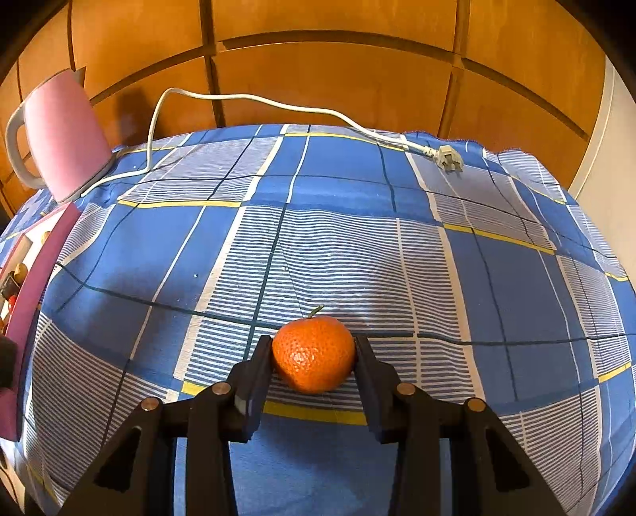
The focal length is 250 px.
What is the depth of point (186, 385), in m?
0.11
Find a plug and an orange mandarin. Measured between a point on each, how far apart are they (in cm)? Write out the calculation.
Plug: pixel (448, 158), depth: about 24.2 cm
Orange mandarin: pixel (313, 352), depth: about 9.5 cm
Difference across the image: about 24.4 cm
Depth difference = 24.2 - 9.5 = 14.7 cm
Straight-line distance = sqrt(difference across the image^2 + depth difference^2) = sqrt(24.4^2 + 14.7^2) = 28.5 cm
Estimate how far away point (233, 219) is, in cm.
19.1
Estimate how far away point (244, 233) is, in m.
0.18
